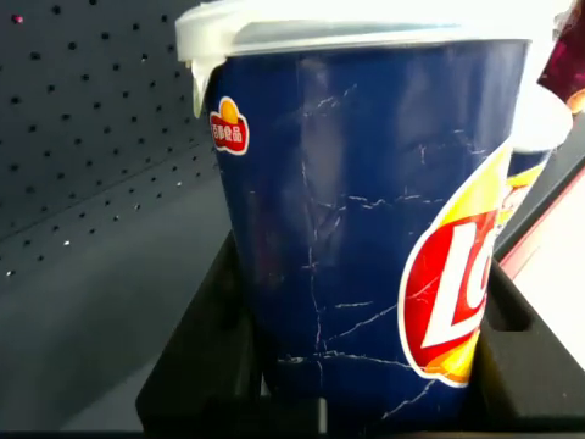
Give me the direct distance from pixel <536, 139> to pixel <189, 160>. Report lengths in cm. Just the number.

35.6

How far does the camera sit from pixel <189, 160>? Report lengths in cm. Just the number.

45.9

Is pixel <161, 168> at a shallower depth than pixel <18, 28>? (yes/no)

no

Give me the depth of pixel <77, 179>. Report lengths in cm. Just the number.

38.3

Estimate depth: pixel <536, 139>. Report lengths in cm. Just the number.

20.6

